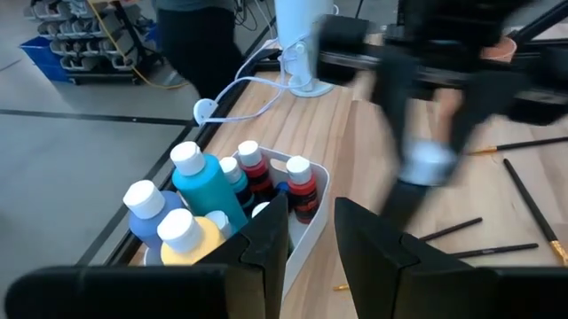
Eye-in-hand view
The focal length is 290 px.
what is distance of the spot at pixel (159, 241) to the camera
From the look of it, the spot at pixel (159, 241) is 0.8 feet from the camera.
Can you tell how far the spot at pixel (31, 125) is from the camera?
The distance between the lens and the spot at pixel (31, 125) is 8.3 feet.
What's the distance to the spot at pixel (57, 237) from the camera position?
From where the picture was taken, the spot at pixel (57, 237) is about 5.2 feet away.
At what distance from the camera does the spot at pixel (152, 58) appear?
The spot at pixel (152, 58) lies at roughly 9.3 feet from the camera.
